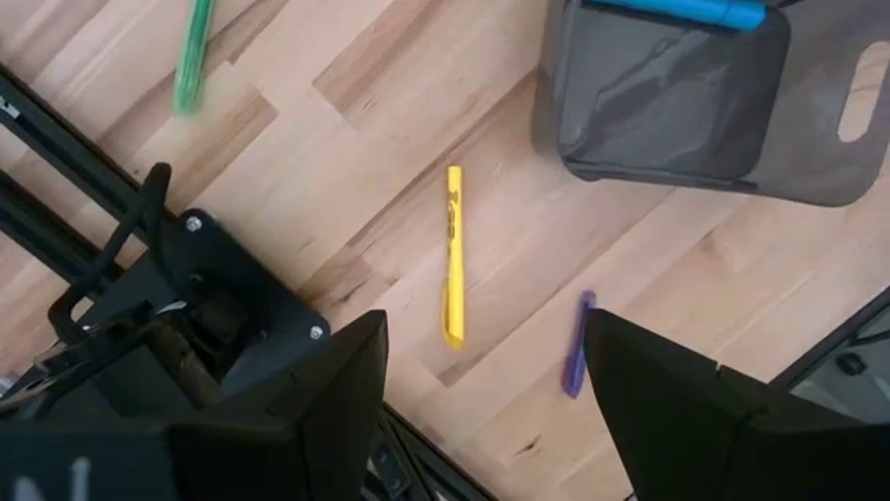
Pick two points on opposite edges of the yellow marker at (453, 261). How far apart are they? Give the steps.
Actual span: about 13.9 cm
Opposite edges: (453, 166), (453, 348)
Apparent span = 348 - 166 = 182 px
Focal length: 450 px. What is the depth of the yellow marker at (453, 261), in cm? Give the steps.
Depth = focal length * actual span / apparent span = 450 * 13.9 / 182 = 34.4 cm
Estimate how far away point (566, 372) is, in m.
0.367
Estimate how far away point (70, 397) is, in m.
0.166
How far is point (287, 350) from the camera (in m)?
0.312
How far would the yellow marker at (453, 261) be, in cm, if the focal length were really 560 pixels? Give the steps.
Depth = focal length * actual span / apparent span = 560 * 13.9 / 182 = 42.8 cm
